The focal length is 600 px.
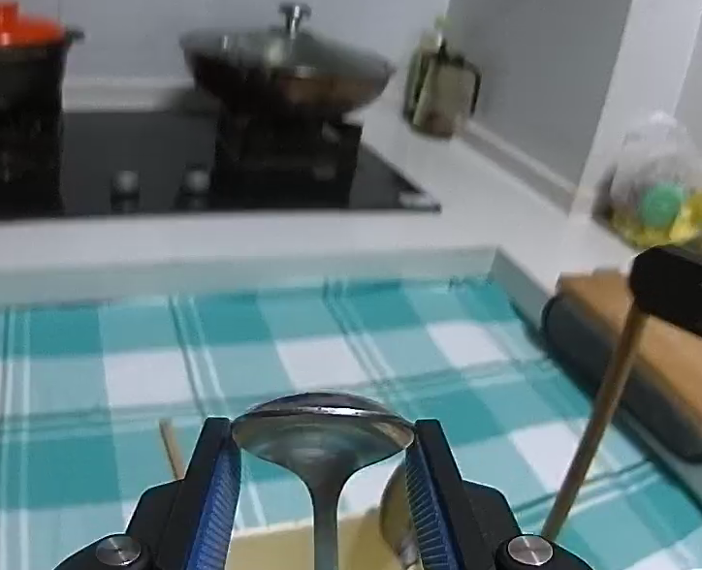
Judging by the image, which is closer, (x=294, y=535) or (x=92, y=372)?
(x=294, y=535)

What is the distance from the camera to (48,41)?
2.119ft

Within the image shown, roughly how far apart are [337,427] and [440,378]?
19.91 inches

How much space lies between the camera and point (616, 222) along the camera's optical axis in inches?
35.23

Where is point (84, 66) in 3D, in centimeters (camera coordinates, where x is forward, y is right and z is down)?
(96.3, -48.0, -40.0)

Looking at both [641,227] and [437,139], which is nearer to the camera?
[641,227]

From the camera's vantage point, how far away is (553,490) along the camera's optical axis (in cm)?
48.7

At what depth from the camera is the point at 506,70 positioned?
1047 millimetres

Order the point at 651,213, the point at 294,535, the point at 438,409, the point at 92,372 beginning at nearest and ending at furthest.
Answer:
the point at 294,535 → the point at 92,372 → the point at 438,409 → the point at 651,213

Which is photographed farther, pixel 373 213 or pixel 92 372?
pixel 373 213

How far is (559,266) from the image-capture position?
758 mm

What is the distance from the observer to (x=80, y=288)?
0.564 m

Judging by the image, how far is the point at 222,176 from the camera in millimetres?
784

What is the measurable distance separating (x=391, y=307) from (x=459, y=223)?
190 millimetres

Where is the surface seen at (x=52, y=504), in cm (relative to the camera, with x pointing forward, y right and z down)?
(37.4, -21.4, 16.0)

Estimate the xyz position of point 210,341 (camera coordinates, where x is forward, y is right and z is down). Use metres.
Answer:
(0.574, -0.137, 0.056)

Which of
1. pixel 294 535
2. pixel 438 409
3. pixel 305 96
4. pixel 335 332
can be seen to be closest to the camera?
pixel 294 535

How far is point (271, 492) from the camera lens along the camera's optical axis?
1.423 feet

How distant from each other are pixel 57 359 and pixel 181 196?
278mm

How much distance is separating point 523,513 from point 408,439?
40.7 centimetres

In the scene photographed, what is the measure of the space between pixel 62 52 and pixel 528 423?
2.386 feet

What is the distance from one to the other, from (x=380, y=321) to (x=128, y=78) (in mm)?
706

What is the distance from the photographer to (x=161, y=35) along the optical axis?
3.252 ft
